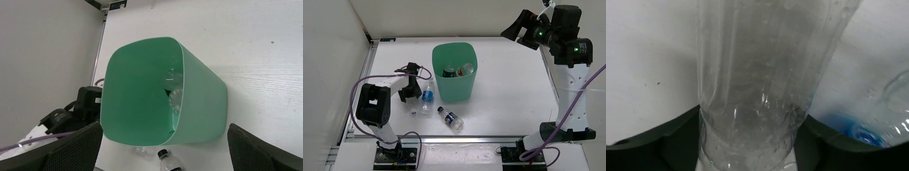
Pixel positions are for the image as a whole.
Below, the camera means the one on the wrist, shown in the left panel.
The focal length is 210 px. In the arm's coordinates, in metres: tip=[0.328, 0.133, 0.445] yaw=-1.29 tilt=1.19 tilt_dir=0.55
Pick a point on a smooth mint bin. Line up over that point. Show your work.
Smooth mint bin: at (203, 104)
Spot straight below the gripper: (272, 141)
Gap right in the image ≈ -0.090 m
Gap up in the image ≈ 0.069 m
Image right, in the arm's axes = (cos(yaw), sin(yaw)) = (cos(-1.29), sin(-1.29)) = (0.277, -0.961)
Image up, in the arm's axes = (-sin(yaw), cos(yaw)) = (0.961, 0.277)
Move = gap right × image right + gap up × image up = -0.090 × (0.277, -0.961) + 0.069 × (0.961, 0.277) = (0.041, 0.106) m
New position = tip + move = (0.328, 0.133) + (0.041, 0.106) = (0.369, 0.239) m
Distance to move = √(0.041² + 0.106²) = 0.114 m
Lined up to begin with (within 0.02 m)? 0.114 ≥ 0.02, so no
